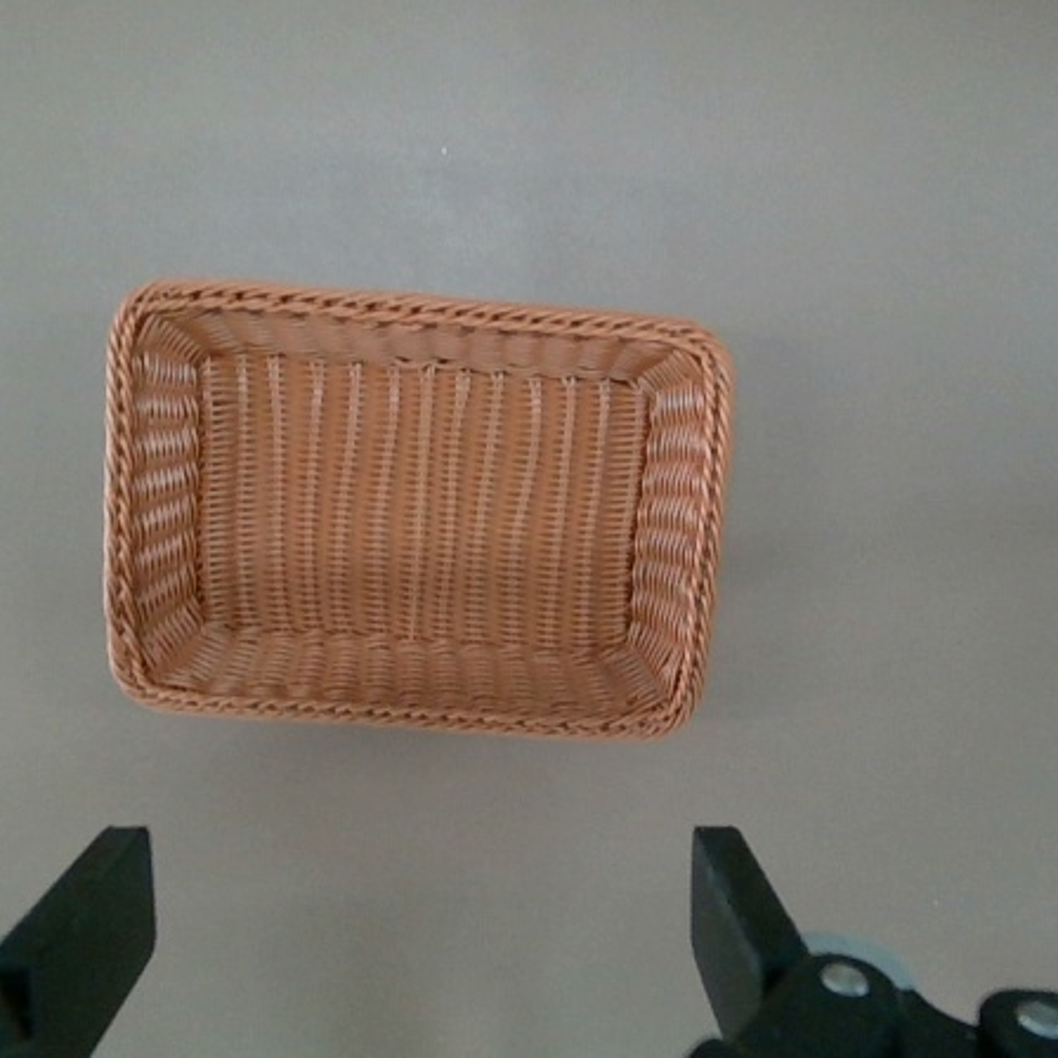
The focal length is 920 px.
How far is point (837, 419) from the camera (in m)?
0.572
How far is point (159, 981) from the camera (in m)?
0.609
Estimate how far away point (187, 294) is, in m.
0.490
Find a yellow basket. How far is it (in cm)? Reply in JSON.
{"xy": [397, 508], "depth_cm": 56.9}
